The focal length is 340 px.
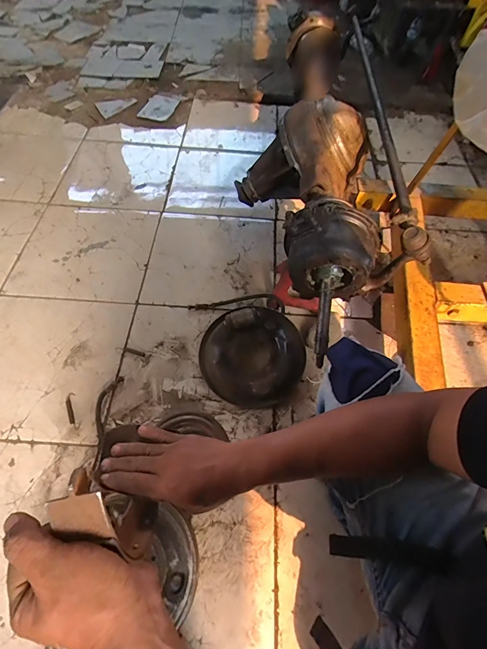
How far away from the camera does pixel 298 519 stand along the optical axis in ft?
2.39

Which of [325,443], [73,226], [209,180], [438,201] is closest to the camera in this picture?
[325,443]

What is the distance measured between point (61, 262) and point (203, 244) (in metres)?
0.45

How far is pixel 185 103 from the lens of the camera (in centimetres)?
150.7

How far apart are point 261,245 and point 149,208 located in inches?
17.26

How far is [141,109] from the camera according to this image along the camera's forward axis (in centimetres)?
149.5

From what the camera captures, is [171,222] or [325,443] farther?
[171,222]

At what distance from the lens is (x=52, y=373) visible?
0.88m

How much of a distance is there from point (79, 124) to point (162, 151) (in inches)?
15.33

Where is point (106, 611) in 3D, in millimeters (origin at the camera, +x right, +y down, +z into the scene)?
(-88, 184, 220)

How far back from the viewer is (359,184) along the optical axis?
3.472ft

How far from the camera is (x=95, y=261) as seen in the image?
1080 millimetres

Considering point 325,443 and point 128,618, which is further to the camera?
point 325,443

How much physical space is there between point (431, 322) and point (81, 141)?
4.730 feet

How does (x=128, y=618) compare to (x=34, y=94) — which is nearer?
(x=128, y=618)

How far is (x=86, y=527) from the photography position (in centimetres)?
24.5

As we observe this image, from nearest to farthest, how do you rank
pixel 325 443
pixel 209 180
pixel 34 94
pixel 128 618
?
pixel 128 618 → pixel 325 443 → pixel 209 180 → pixel 34 94

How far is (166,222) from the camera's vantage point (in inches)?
46.69

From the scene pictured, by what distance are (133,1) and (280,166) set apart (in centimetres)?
199.2

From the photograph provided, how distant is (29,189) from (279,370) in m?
1.11

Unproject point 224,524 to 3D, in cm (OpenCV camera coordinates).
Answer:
(-3.9, 42.1, 72.0)

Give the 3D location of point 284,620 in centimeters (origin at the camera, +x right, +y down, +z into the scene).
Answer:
(7.6, 55.0, 63.7)

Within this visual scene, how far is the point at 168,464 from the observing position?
1.273ft
